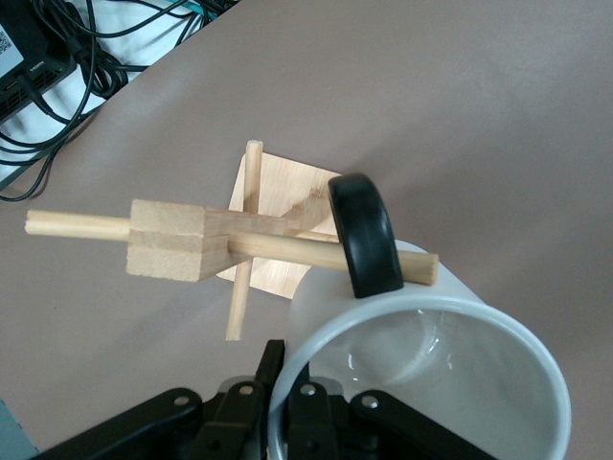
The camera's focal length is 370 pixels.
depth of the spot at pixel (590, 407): 17.6 in.
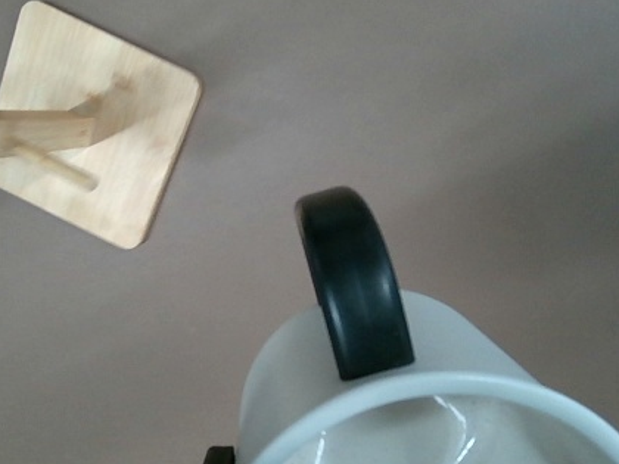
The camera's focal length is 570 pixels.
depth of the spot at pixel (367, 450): 7.6 in.
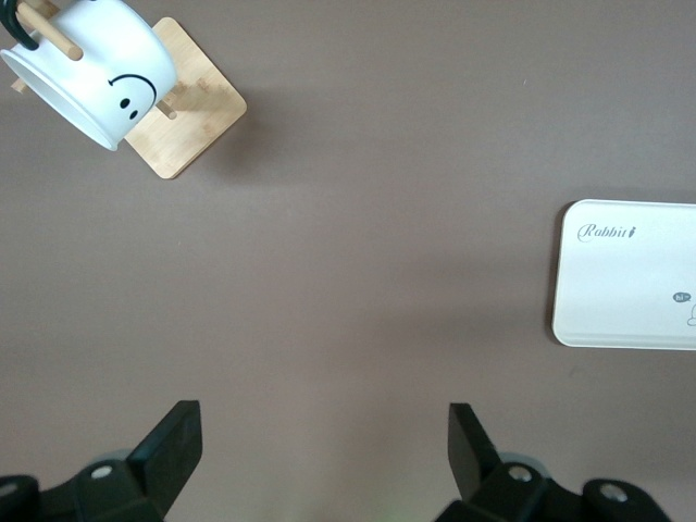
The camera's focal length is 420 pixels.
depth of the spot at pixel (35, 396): 24.9 in.
